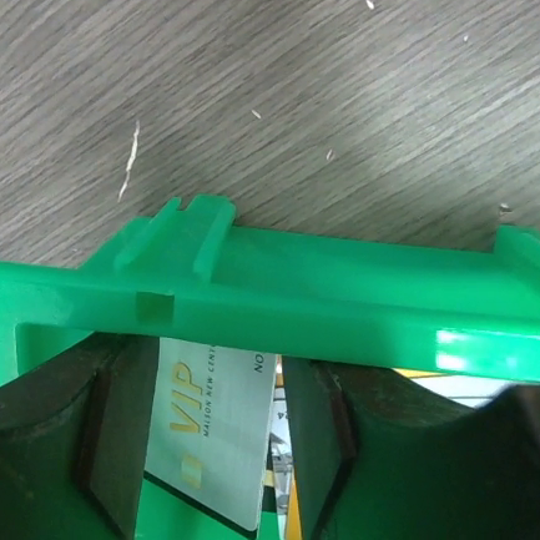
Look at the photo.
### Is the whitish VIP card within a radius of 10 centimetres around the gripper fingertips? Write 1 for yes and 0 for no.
1

